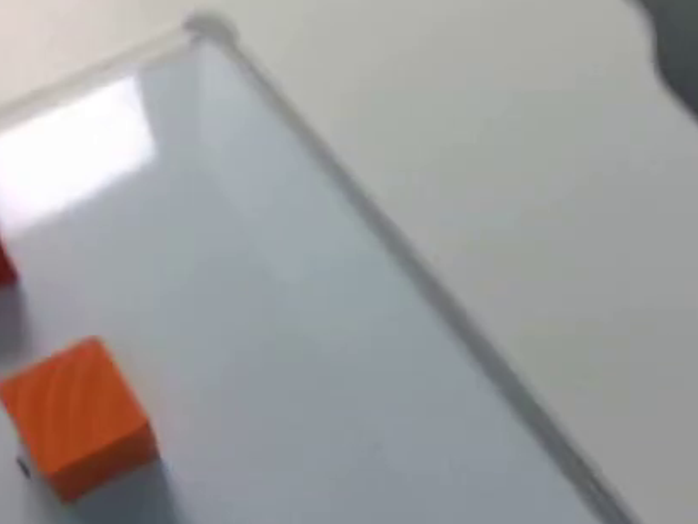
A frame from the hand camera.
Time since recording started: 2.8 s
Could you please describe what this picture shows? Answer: A slightly blurry view looks down on an orange wooden block resting on a shiny white board with a grey frame, with part of a red object at the left edge and a dark grey shape in the top right corner.
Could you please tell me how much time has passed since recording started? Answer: 2.8 seconds
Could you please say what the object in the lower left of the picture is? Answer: It is a wooden cube-shaped block.
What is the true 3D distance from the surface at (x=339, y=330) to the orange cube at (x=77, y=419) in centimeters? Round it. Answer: 14
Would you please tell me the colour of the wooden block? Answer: The wooden block is orange.
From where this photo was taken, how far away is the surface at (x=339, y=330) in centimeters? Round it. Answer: 51
